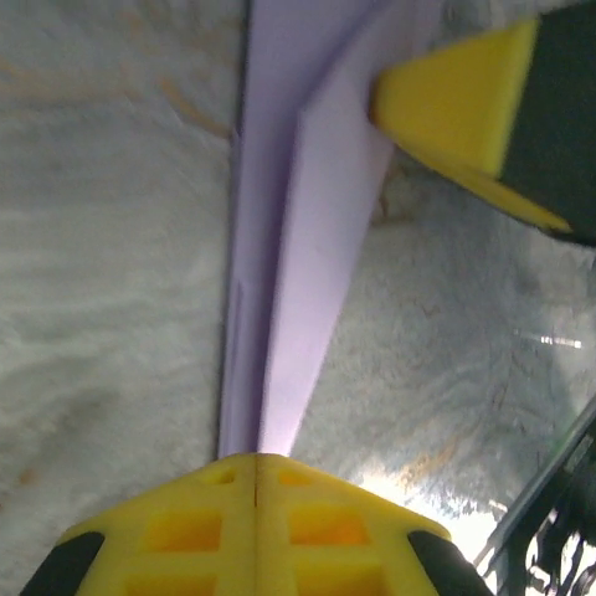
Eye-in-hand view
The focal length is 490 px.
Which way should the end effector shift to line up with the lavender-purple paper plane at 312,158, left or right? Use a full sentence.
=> In this image, the lavender-purple paper plane at 312,158 sits on the gripper's right.
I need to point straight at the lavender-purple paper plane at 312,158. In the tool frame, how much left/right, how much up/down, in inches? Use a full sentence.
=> To line the gripper up with the lavender-purple paper plane at 312,158 in its own frame, it should move 0.6 inches to the right and 1.9 inches up.
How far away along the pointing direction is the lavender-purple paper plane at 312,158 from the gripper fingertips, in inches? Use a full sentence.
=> Measured along the approach axis, the fingertips are short of the lavender-purple paper plane at 312,158 by 2.7 inches.
